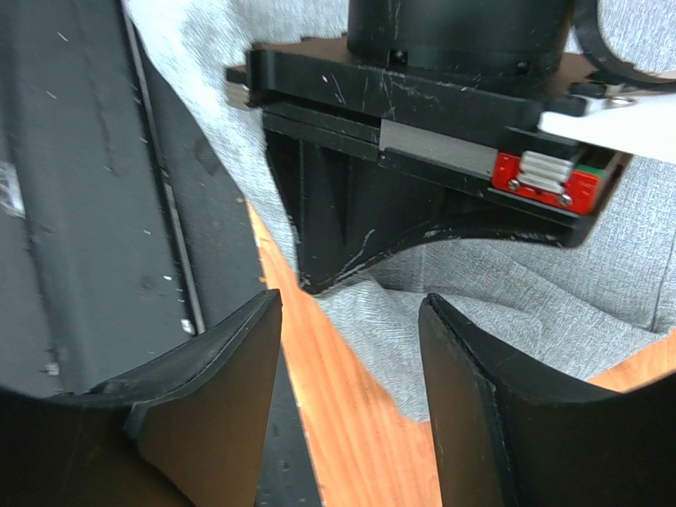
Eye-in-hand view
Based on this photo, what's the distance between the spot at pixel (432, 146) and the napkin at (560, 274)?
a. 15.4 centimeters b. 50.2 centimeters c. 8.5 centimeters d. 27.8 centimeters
a
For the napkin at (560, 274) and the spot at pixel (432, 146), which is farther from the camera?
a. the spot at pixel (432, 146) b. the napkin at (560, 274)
b
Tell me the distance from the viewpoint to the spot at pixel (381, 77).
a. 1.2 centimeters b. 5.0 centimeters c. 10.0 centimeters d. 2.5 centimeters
c
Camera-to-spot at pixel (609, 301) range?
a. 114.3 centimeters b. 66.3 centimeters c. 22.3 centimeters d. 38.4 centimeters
c
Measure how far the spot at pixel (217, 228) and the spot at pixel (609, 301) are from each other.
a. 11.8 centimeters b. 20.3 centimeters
b
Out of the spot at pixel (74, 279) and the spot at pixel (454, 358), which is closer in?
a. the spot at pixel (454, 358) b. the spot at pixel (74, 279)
a
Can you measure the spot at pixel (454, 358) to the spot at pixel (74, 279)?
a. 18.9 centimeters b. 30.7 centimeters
a
